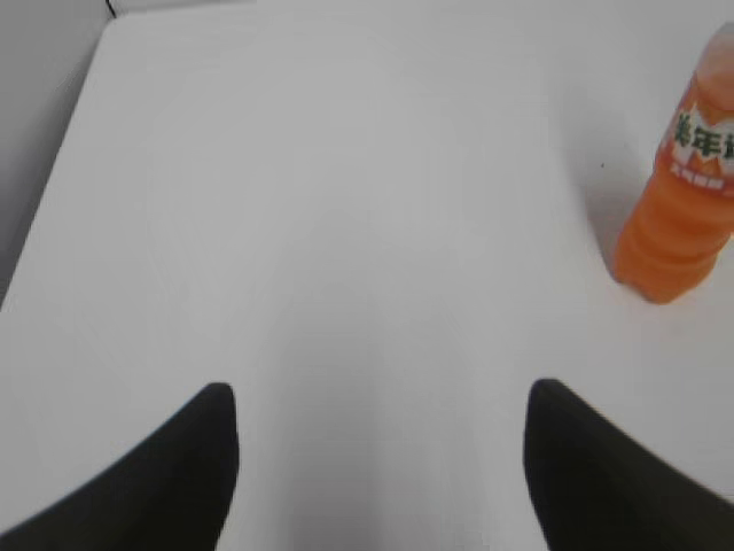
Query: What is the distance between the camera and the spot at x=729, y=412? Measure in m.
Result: 0.355 metres.
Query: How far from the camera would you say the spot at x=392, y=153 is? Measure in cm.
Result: 52.5 centimetres.
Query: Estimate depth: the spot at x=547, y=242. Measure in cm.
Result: 44.6 centimetres.
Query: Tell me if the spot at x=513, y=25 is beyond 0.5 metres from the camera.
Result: Yes.
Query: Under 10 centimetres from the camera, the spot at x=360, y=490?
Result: No.
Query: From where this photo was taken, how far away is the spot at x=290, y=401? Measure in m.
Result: 0.392 metres.
